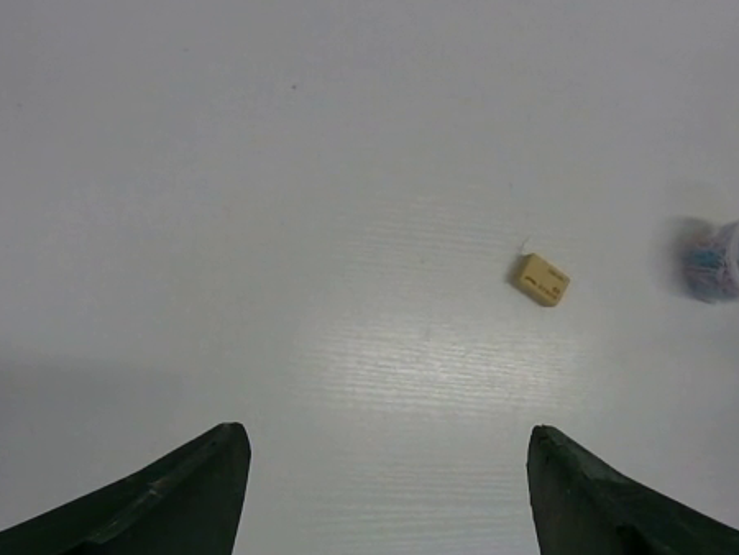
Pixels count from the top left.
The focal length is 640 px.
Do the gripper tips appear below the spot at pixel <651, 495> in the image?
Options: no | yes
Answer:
no
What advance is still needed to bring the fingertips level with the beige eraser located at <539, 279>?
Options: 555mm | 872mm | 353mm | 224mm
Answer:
224mm
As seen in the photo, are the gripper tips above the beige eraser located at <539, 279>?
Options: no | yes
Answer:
no
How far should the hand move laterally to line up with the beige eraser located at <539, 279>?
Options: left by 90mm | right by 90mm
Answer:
right by 90mm
